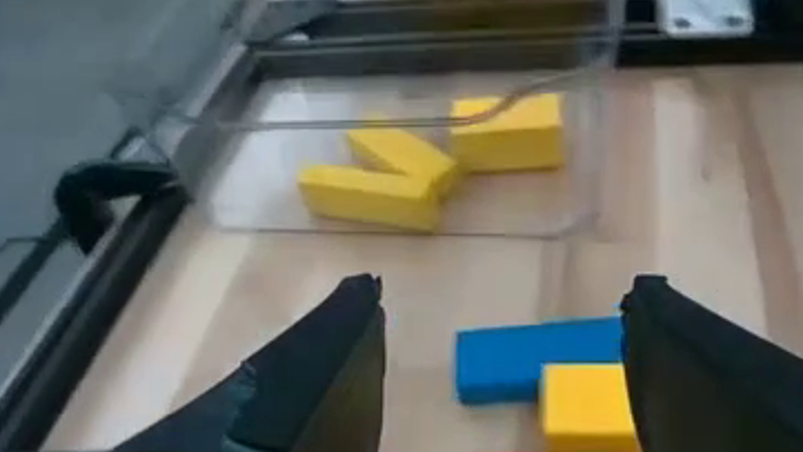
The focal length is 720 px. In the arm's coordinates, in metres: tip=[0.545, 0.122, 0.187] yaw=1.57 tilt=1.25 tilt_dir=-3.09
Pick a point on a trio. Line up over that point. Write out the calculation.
Trio: pixel (579, 419)
Spot straight below the gripper: below the image
Gap right in the image ≈ 0.014 m
Gap up in the image ≈ 0.078 m
Image right, in the arm's axes = (cos(yaw), sin(yaw)) = (cos(1.57), sin(1.57)) = (0.001, 1.000)
Image up, in the arm's axes = (-sin(yaw), cos(yaw)) = (-1.000, 0.001)
Move = gap right · image right + gap up · image up = 0.014 · (0.001, 1.000) + 0.078 · (-1.000, 0.001) = (-0.078, 0.014) m
Goal = tip + move = (0.545, 0.122) + (-0.078, 0.014) = (0.467, 0.136) m
Distance to move = √((-0.078)² + 0.014²) = 0.079 m
Lined up to begin with (within 0.02 m)? 0.079 ≥ 0.02, so no
